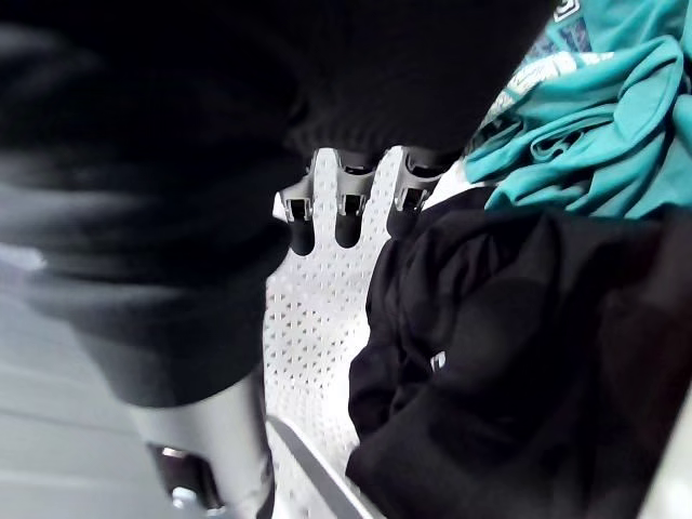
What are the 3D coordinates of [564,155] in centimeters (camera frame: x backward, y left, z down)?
(-19.2, -13.4, -7.0)

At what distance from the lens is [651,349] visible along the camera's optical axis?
0.153 meters

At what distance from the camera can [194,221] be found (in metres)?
0.049

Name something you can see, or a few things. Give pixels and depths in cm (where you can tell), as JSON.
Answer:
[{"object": "teal garment", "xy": [584, 141], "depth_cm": 18.8}, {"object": "black garment", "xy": [508, 377]}]

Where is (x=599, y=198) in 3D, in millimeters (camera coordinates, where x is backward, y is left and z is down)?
(-181, -145, -41)

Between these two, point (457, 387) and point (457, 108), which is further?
point (457, 387)

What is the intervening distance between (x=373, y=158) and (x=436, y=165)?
0.027 metres

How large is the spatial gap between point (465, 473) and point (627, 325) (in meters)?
0.108

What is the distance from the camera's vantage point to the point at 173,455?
0.065 metres

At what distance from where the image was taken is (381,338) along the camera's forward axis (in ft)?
0.809

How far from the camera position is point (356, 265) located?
318 millimetres

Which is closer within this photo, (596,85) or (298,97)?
(298,97)

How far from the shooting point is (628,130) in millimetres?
170

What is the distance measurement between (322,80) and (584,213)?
20.0 cm

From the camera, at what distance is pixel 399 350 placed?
0.749 ft

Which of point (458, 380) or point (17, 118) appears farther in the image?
point (458, 380)

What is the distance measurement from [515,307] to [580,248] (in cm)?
5.0

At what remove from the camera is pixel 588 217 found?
0.187 metres
